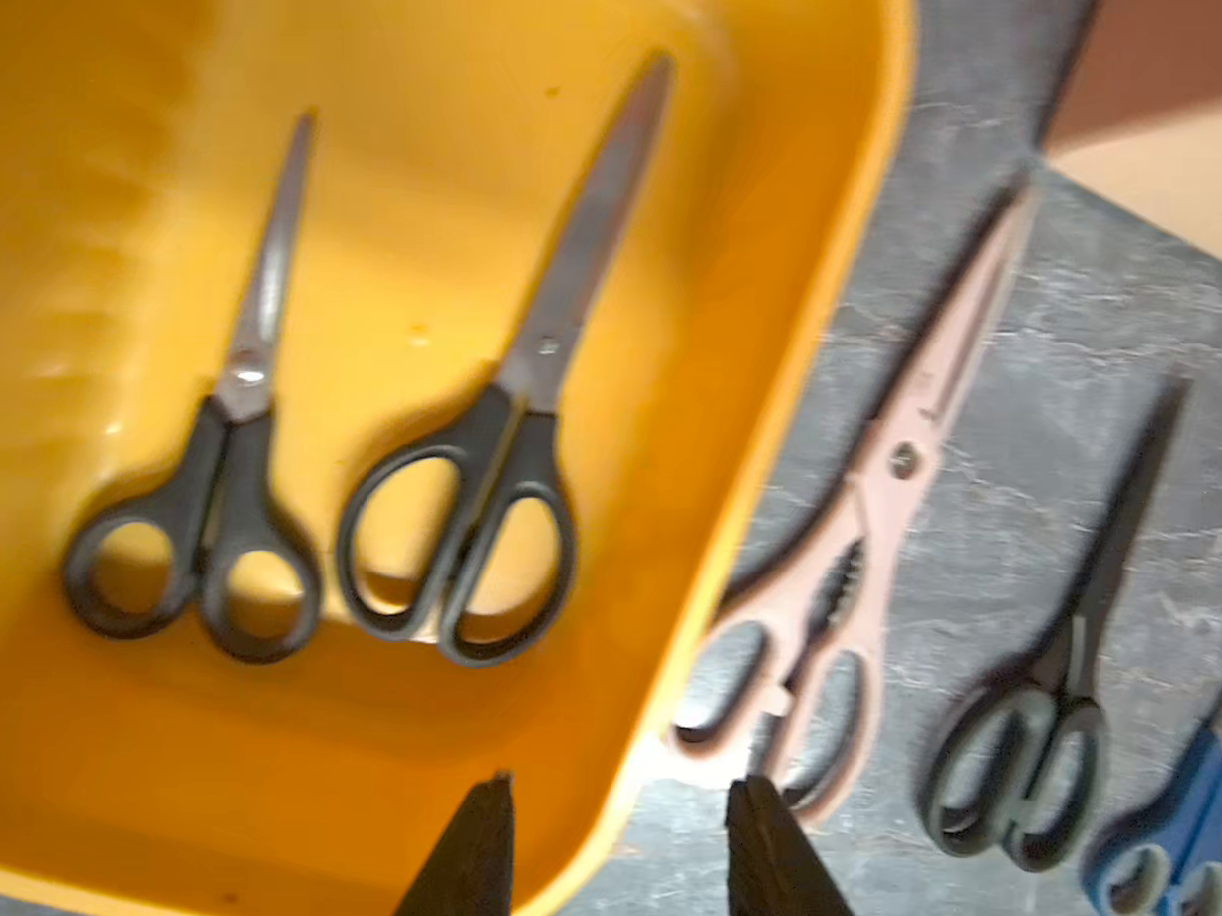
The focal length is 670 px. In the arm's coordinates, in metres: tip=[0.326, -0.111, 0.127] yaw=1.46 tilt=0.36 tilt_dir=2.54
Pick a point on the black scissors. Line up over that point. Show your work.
Black scissors: pixel (1036, 712)
Spot straight below the gripper: (559, 556)
Error right in the image ≈ 0.165 m
Error up in the image ≈ -0.063 m
Image right, in the arm's axes = (cos(yaw), sin(yaw)) = (cos(1.46), sin(1.46)) = (0.111, 0.994)
Image up, in the arm's axes = (-sin(yaw), cos(yaw)) = (-0.994, 0.111)
Move = error right × image right + error up × image up = 0.165 × (0.111, 0.994) + (-0.063) × (-0.994, 0.111) = (0.081, 0.157) m
New position = tip + move = (0.326, -0.111) + (0.081, 0.157) = (0.407, 0.046) m
Distance to move = √(0.081² + 0.157²) = 0.177 m
Lined up before moving (within 0.02 m)? 0.177 ≥ 0.02, so no
